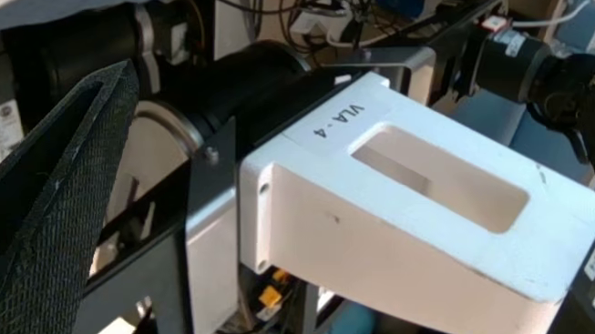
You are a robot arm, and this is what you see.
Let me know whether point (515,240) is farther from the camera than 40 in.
no

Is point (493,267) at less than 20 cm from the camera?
no

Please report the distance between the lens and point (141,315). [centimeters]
43.7 cm

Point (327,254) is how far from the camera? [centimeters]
49.7 cm

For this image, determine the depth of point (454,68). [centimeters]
72.8 cm

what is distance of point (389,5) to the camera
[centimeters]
160.8 cm

